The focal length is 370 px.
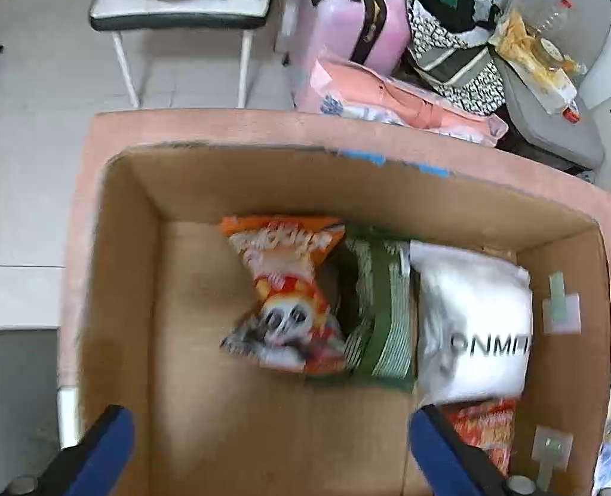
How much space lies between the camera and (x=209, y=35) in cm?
116.9

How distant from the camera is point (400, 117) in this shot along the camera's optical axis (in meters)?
0.835

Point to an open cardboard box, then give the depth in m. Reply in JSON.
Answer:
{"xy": [123, 315], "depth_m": 0.189}

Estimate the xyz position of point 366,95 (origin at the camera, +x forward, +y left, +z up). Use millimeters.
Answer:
(810, -148, 363)

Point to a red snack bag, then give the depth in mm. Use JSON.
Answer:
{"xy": [484, 434], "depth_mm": 236}

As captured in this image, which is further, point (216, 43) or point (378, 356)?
point (216, 43)

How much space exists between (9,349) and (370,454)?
12.08 inches

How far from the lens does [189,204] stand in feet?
0.773

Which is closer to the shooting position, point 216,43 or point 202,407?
point 202,407

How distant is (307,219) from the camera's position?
9.65 inches

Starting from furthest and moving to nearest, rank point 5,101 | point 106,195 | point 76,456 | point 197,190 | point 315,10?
point 5,101, point 315,10, point 197,190, point 106,195, point 76,456

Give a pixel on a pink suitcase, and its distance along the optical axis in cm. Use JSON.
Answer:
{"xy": [356, 11], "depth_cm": 69.2}

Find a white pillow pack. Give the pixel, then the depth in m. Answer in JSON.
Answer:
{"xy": [475, 327], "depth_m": 0.226}

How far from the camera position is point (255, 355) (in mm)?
219

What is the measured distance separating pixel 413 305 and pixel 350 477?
0.467 feet

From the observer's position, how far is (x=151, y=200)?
226 millimetres

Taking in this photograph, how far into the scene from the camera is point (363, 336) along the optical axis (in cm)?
23.0

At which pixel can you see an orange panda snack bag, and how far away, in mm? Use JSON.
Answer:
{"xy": [283, 293], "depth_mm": 223}

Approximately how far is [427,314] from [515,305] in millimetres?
72

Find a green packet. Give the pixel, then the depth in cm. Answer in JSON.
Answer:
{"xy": [377, 308], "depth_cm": 22.9}

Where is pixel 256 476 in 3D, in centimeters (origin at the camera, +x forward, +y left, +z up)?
(23.2, 3.4, -16.8)

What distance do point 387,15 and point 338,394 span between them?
80.1 centimetres

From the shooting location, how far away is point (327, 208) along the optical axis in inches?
9.62
